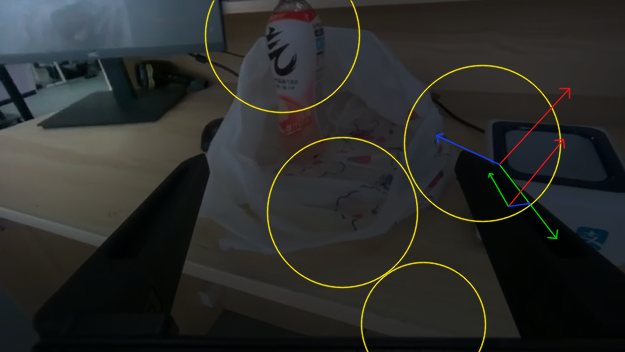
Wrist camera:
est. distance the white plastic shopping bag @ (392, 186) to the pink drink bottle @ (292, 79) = 17.0 centimetres
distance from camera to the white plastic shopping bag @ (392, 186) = 34.1 centimetres
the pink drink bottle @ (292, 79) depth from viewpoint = 38.3 centimetres
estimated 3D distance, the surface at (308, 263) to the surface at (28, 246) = 71.9 centimetres
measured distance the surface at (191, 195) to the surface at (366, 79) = 42.0 centimetres
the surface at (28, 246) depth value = 68.4 centimetres
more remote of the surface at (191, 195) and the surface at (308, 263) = The surface at (308, 263)
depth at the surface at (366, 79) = 47.6 centimetres
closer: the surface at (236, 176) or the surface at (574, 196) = The surface at (574, 196)
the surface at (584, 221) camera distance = 25.1 centimetres
